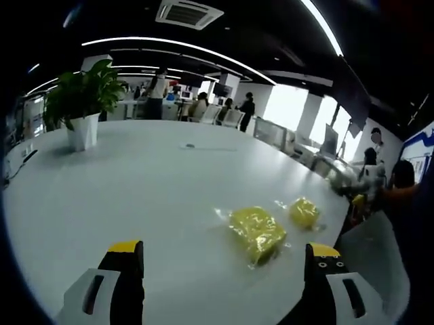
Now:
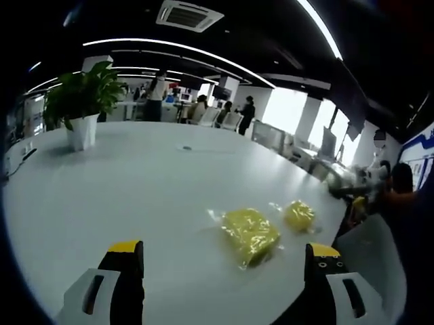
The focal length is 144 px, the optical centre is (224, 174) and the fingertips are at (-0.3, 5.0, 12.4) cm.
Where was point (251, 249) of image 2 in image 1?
[258, 247]
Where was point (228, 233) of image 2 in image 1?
[236, 232]
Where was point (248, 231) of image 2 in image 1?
[255, 229]
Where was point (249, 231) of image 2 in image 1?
[256, 229]
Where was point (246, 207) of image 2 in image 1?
[252, 205]
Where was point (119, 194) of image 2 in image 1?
[122, 194]
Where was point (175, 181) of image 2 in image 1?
[179, 179]
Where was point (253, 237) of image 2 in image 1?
[260, 236]
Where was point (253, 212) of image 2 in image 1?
[260, 211]
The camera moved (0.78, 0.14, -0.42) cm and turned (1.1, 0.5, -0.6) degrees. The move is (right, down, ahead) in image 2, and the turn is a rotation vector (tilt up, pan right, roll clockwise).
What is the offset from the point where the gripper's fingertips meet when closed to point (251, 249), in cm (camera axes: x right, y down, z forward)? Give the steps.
Match in image 1: (258, 247)
Lens distortion: too large to triangulate
Estimated depth ≈ 18.9 cm
Right of the camera ≈ 4.0 cm
Down from the camera ≈ 11.1 cm
From the fingertips = (right, down, depth) - fingertips = (4.0, 11.1, 18.9) - (-0.3, 5.0, 12.4) = (4.3, 6.1, 6.5) cm
Between the fingers? no
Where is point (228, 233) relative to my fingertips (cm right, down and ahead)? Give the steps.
Match in image 1: (236, 232)
Lens distortion: small
Corrected for the turn = (236, 232) rotated by (-1.1, -0.5, 0.6) degrees = (234, 235)
Shift in x = 234 - 228 = 6 px, too small to triangulate
Estimated depth ≈ 23.1 cm
Right of the camera ≈ 0.8 cm
Down from the camera ≈ 10.1 cm
From the fingertips = (right, down, depth) - fingertips = (0.8, 10.1, 23.1) - (-0.3, 5.0, 12.4) = (1.1, 5.1, 10.7) cm
Between the fingers? no
